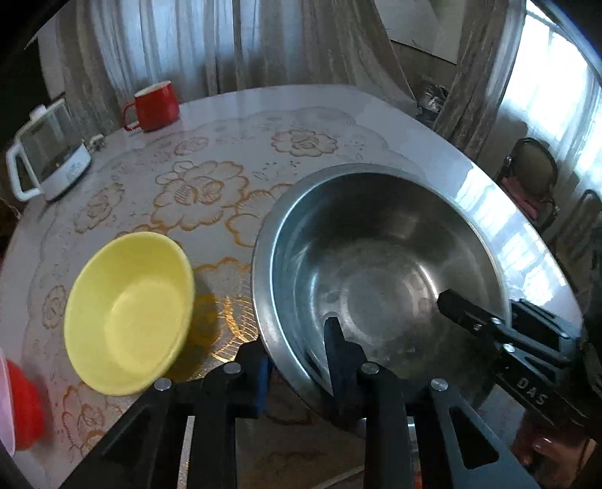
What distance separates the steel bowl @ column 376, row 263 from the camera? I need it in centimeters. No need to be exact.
17
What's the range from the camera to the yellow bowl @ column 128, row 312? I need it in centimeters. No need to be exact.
15
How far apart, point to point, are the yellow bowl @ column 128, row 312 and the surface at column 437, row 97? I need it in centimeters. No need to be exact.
261
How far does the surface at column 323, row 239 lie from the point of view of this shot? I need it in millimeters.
162
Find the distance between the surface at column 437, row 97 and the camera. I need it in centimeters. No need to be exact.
152
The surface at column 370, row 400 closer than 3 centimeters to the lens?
No
